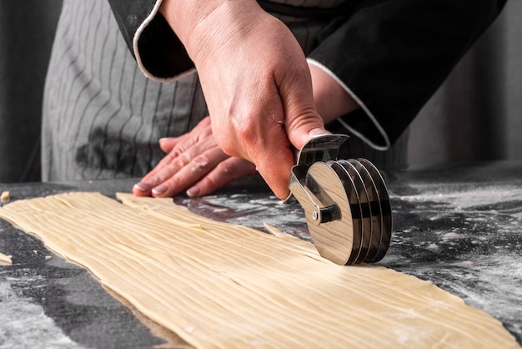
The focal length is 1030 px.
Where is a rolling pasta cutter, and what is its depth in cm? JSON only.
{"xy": [342, 203], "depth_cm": 66.0}
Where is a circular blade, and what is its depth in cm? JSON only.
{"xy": [383, 209], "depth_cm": 66.2}
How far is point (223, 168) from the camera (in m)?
0.977
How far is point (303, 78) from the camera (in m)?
0.744
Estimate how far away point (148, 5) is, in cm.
85.0
